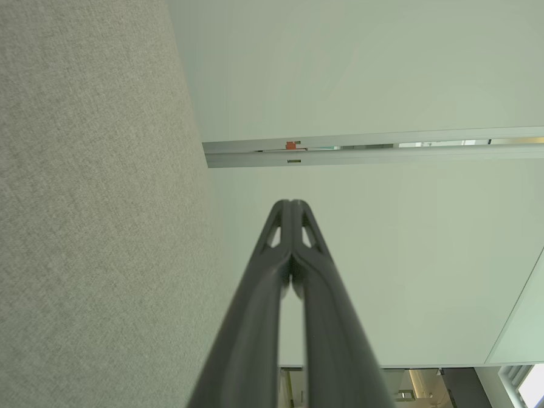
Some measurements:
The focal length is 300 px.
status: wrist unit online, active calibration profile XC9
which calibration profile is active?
XC9
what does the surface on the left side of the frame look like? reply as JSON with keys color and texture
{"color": "grey-beige", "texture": "finely speckled"}
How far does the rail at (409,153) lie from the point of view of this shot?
About 727 mm
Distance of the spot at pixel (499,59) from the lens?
About 587 mm
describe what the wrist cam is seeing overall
The view looks rotated, with a speckled grey-beige surface filling the left side and large pale panels on the right. A narrow gap runs between two of the panels, with a small orange-red item visible in it. Grey gripper fingers come up from the bottom edge with their tips together.
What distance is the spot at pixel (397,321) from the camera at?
About 1097 mm
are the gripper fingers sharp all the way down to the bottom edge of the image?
no, blurry toward the bottom
